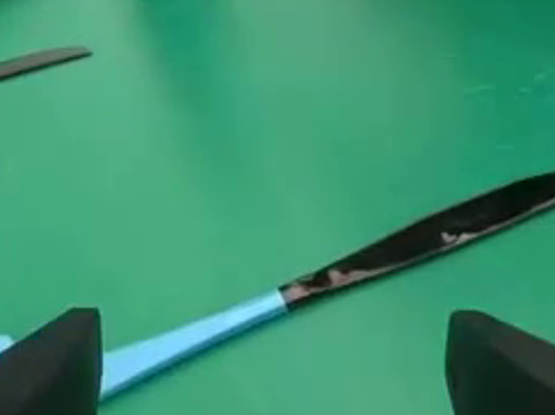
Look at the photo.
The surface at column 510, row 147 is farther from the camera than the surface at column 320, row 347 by 51 mm.
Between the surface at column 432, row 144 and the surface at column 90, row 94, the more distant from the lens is the surface at column 90, row 94.
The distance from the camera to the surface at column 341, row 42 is 395 mm.
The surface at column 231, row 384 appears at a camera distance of 252 mm.
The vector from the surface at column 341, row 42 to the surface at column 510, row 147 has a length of 124 mm.
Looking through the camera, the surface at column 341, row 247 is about 287 mm away.
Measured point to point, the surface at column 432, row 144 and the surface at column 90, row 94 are 204 mm apart.
